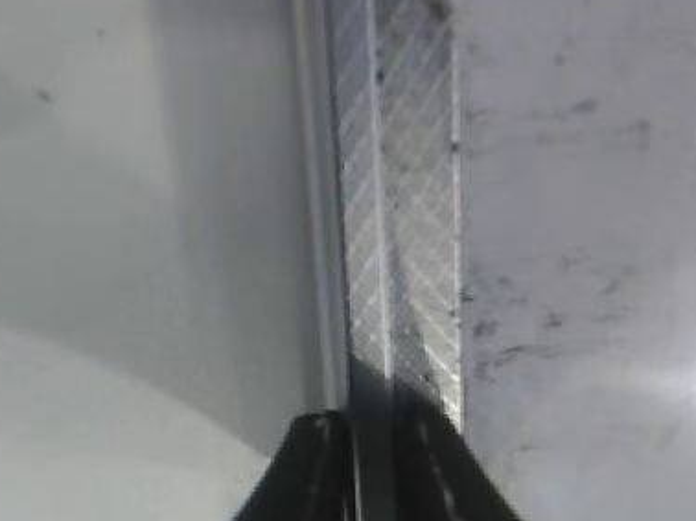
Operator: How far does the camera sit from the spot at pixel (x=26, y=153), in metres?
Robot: 0.105 metres.
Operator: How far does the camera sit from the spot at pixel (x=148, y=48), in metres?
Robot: 0.104 metres.
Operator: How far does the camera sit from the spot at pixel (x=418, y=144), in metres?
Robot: 0.106 metres.
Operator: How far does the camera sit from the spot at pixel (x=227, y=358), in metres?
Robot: 0.121 metres.
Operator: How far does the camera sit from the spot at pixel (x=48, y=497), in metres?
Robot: 0.122 metres.
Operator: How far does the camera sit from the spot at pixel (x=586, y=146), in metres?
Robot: 0.113 metres.
